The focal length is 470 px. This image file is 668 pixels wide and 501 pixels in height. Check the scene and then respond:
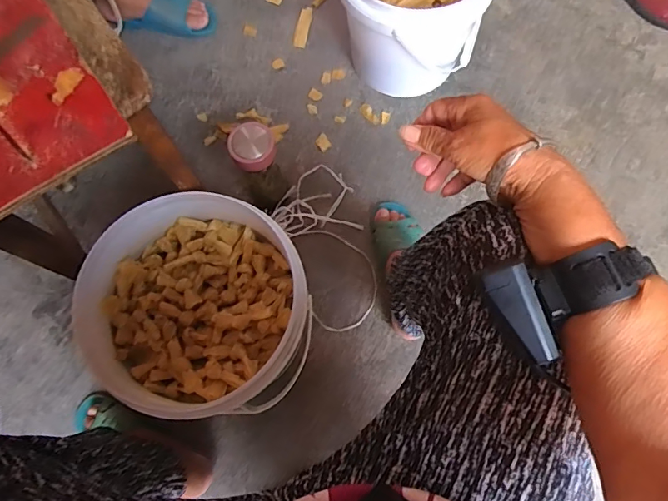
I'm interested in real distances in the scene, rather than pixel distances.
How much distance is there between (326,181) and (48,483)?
60.2 cm

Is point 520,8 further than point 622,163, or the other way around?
point 520,8

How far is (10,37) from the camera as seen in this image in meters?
0.415

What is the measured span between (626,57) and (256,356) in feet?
2.949

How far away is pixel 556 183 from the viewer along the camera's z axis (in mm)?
305

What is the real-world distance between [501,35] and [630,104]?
277 mm

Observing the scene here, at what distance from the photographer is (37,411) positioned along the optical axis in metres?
0.733

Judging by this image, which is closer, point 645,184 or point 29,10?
point 29,10

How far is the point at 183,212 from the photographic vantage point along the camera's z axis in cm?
60.1

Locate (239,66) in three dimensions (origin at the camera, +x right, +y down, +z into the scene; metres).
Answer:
(-0.187, -0.363, 0.924)

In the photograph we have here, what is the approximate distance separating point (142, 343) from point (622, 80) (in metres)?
0.957

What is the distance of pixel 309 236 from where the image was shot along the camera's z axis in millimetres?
816

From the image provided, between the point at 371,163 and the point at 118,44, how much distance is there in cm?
50.8

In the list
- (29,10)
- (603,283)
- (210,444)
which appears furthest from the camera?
(210,444)

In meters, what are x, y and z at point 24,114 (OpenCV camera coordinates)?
(-0.256, -0.113, 0.388)

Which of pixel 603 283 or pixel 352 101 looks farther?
pixel 352 101

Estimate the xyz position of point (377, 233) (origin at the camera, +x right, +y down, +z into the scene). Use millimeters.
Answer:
(74, -29, 794)

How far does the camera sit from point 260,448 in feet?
2.374

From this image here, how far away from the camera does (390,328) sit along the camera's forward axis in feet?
2.524

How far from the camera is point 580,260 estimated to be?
28.5 centimetres

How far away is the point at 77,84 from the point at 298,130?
502 millimetres

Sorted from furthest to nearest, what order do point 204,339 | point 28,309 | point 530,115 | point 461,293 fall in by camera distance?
point 530,115, point 28,309, point 204,339, point 461,293

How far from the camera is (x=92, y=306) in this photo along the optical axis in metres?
0.556
